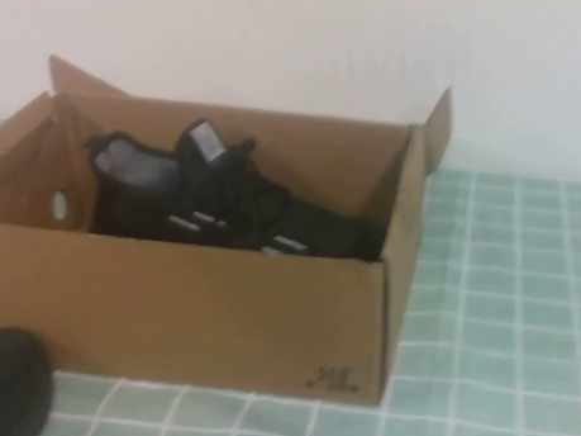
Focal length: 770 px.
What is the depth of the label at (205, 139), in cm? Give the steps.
Real size ≈ 3.0 cm
Opposite edges: (197, 126), (217, 156)
Size in the image = √((217 − 197)² + (156 − 126)²) = 36 px
Depth = focal length × real size ÷ size in the image = 770 × 3.0 ÷ 36 = 64.2 cm
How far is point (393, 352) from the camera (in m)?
0.549
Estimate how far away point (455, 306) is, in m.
0.627
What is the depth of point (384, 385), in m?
0.529
